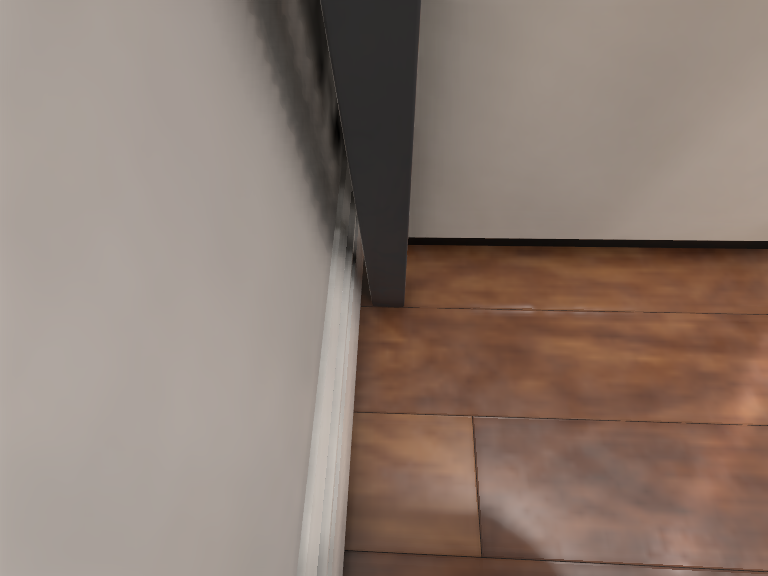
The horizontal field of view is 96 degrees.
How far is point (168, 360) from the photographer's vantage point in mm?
96

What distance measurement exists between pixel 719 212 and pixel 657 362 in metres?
0.17

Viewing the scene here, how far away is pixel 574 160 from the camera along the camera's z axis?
0.30 metres

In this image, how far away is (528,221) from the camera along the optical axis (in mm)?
378

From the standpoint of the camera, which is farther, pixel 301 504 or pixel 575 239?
pixel 575 239

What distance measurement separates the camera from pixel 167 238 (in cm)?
9.4

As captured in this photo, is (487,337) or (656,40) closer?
(656,40)

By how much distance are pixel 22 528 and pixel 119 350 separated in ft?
0.11

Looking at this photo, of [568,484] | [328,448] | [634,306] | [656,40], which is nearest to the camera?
[656,40]

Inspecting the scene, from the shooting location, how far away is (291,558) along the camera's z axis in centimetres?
21.3

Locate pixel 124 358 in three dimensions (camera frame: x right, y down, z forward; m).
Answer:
(-0.060, 0.016, 0.080)

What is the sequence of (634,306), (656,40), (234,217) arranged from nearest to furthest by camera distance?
(234,217) → (656,40) → (634,306)

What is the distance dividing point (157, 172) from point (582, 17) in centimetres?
23.9

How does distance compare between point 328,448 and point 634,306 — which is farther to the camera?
point 634,306

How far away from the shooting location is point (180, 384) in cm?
10.1

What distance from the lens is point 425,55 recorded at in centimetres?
22.1

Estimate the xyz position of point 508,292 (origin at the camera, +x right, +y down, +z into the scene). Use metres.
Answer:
(0.156, 0.006, 0.435)

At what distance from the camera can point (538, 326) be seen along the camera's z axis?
1.364 ft

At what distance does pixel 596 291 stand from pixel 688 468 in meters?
0.20

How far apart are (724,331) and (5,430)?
579mm

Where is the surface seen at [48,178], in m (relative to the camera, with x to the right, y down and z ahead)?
(-0.060, -0.020, 0.062)

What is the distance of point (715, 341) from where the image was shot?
1.317 feet

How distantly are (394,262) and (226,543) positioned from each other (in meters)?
0.24
